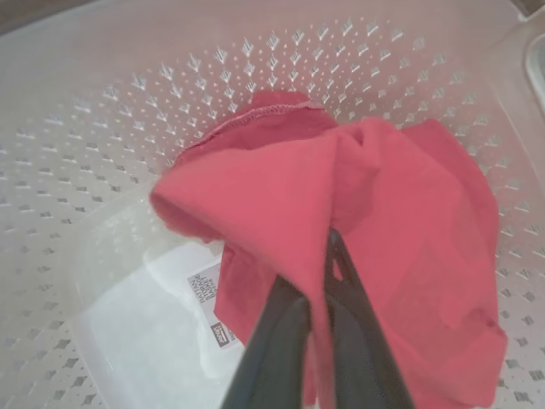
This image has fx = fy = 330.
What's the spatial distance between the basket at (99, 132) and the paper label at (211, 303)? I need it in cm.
14.1

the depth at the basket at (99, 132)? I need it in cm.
17.2

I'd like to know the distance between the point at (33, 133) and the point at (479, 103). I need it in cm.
20.4

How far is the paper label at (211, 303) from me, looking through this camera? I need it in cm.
25.4

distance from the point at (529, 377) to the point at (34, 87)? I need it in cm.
24.9

